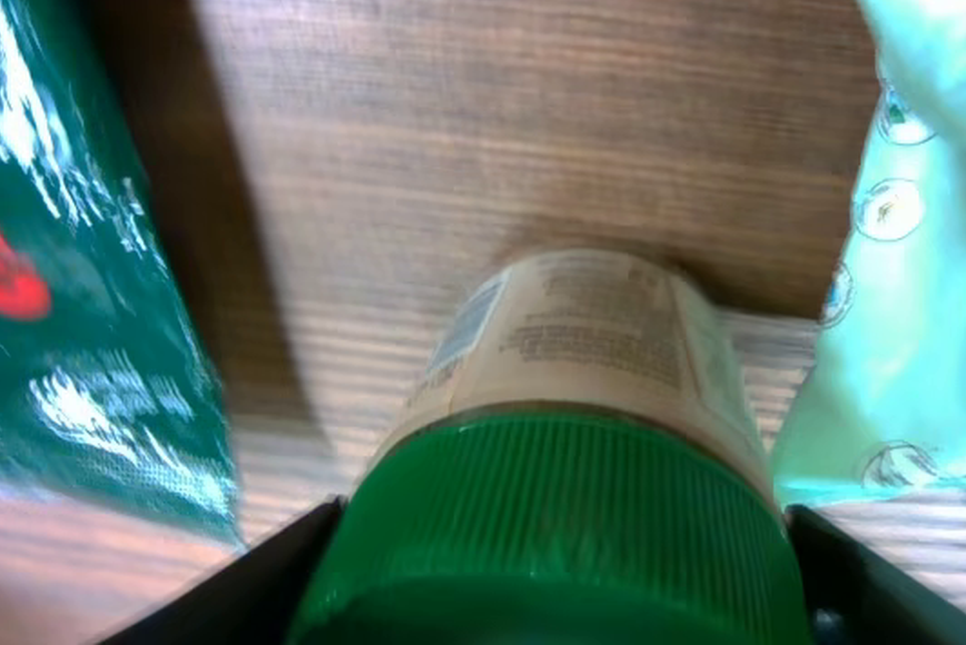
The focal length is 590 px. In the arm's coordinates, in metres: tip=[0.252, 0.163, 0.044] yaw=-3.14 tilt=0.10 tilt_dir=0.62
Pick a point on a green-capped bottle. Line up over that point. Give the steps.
Green-capped bottle: at (571, 346)
Spot straight below the gripper: (584, 352)
Gap right in the picture: about 0.000 m
Gap up in the picture: about 0.028 m
Picture right, in the arm's axes = (cos(yaw), sin(yaw)) = (cos(-3.14), sin(-3.14)) = (-1.000, -0.002)
Picture up, in the arm's axes = (-sin(yaw), cos(yaw)) = (0.002, -1.000)
Move = gap right * picture right + gap up * picture up = 0.000 * (-1.000, -0.002) + 0.028 * (0.002, -1.000) = (0.000, -0.028) m
New position = tip + move = (0.252, 0.163) + (0.000, -0.028) = (0.252, 0.135) m
Distance to move = sqrt(0.000^2 + (-0.028)^2) = 0.028 m
Lined up to begin with (within 0.02 m)? 0.028 >= 0.02, so no
